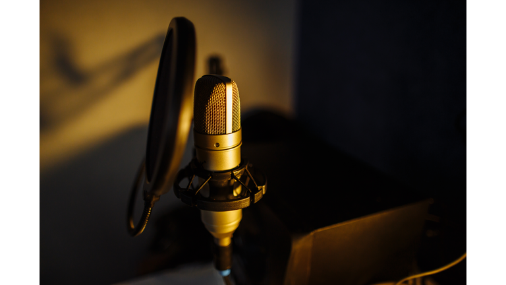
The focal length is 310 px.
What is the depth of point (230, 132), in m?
0.327
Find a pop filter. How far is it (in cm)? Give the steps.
Position in the image: (167, 118)
Edges: (137, 235), (186, 19)
Size in pixels = √((186 − 137)² + (235 − 19)²) = 221 px
Actual size ≈ 19.7 cm
Depth = focal length × actual size ÷ size in pixels = 310 × 19.7 ÷ 221 = 27.6 cm
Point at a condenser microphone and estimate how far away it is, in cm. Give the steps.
Position in the image: (219, 165)
Edges: (213, 74), (225, 274)
Size in pixels = √((225 − 213)² + (274 − 74)²) = 200 px
Actual size ≈ 21.3 cm
Depth = focal length × actual size ÷ size in pixels = 310 × 21.3 ÷ 200 = 33.0 cm
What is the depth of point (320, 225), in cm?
38.8
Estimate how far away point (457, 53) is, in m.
0.485
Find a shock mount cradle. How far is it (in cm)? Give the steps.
Position in the image: (222, 183)
Edges: (174, 187), (266, 186)
Size in pixels = √((266 − 174)² + (187 − 186)²) = 92 px
Actual size ≈ 10.0 cm
Depth = focal length × actual size ÷ size in pixels = 310 × 10.0 ÷ 92 = 33.7 cm
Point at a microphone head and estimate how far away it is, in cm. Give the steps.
Position in the image: (216, 105)
Edges: (213, 75), (219, 134)
Size in pixels = √((219 − 213)² + (134 − 75)²) = 59 px
Actual size ≈ 6.0 cm
Depth = focal length × actual size ÷ size in pixels = 310 × 6.0 ÷ 59 = 31.5 cm
